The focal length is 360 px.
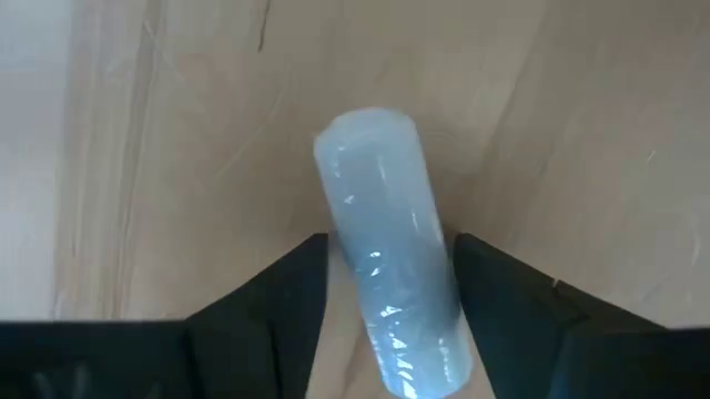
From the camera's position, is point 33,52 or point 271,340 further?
point 33,52

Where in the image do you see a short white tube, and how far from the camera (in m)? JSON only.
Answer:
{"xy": [388, 289], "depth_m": 0.098}

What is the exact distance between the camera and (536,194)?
97 mm

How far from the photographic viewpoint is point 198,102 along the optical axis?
93mm

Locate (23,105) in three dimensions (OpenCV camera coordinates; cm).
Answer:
(-8.8, -2.4, 9.5)

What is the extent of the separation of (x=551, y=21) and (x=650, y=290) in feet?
0.266

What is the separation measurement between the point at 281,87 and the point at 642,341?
0.085 metres

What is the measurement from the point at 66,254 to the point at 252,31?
0.085 metres

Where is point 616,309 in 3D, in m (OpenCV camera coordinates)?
(0.047, 0.020, 0.063)

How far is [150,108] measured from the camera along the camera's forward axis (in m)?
0.093

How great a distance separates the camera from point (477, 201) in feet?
0.321

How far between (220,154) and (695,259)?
13.5 centimetres

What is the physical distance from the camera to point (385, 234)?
95 millimetres

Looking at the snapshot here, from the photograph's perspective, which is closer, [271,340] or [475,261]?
[271,340]

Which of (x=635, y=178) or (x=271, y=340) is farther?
(x=635, y=178)

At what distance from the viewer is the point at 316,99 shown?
91mm

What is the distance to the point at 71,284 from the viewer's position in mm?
107

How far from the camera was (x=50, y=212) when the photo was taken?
4.01 inches
